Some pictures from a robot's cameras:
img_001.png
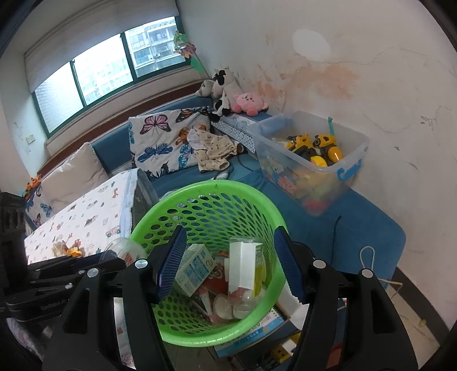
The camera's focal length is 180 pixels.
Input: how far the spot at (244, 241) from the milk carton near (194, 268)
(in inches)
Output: 4.6 inches
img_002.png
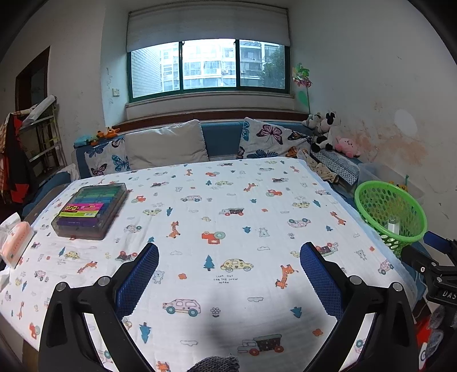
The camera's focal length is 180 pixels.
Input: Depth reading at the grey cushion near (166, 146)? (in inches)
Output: 44.7 inches
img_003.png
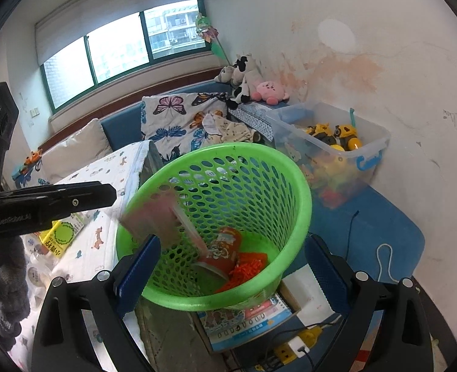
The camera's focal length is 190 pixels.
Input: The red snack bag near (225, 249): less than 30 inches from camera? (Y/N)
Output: Y
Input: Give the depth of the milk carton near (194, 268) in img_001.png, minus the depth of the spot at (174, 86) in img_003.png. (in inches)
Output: -40.6 inches
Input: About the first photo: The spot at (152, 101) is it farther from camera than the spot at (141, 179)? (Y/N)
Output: Y
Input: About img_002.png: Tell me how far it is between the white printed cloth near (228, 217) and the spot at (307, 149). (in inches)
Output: 47.2 inches
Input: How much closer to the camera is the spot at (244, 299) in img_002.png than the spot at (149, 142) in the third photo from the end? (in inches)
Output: 33.2 inches
